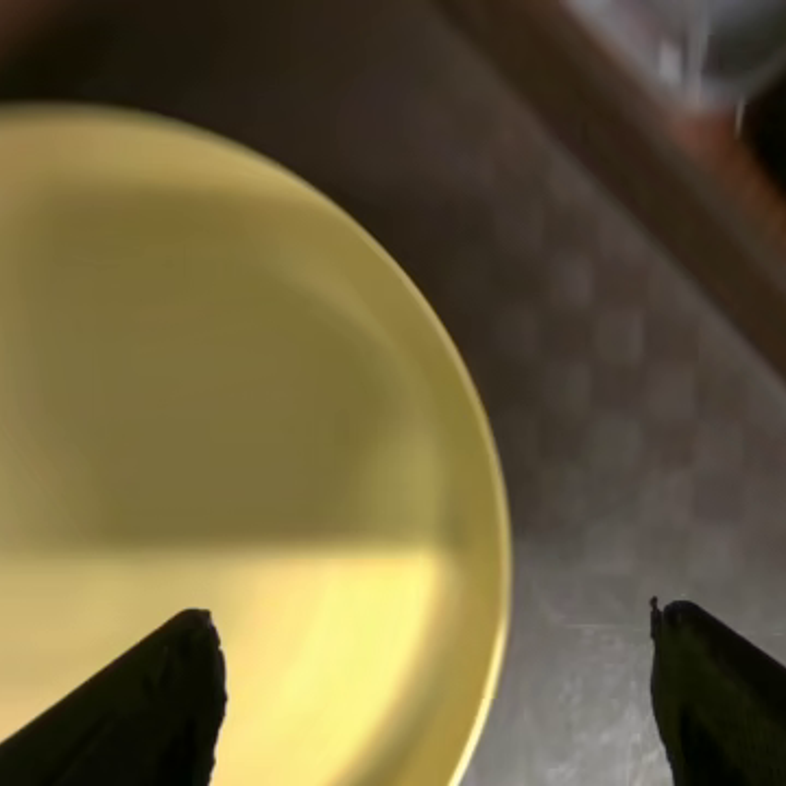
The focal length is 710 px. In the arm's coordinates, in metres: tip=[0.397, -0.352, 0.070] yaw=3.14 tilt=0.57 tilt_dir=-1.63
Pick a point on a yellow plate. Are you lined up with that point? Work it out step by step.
Yellow plate: pixel (101, 411)
Spot straight below the gripper: (408, 575)
Offset right in the image ≈ -0.072 m
Offset up in the image ≈ 0.037 m
Image right, in the arm's axes = (cos(yaw), sin(yaw)) = (cos(3.14), sin(3.14)) = (-1.000, 0.002)
Image up, in the arm's axes = (-sin(yaw), cos(yaw)) = (-0.002, -1.000)
Move = offset right × image right + offset up × image up = -0.072 × (-1.000, 0.002) + 0.037 × (-0.002, -1.000) = (0.072, -0.037) m
New position = tip + move = (0.397, -0.352) + (0.072, -0.037) = (0.469, -0.389) m
Length of the move = √(0.072² + (-0.037)²) = 0.081 m
Lined up (within 0.02 m)? 0.081 ≥ 0.02, so no
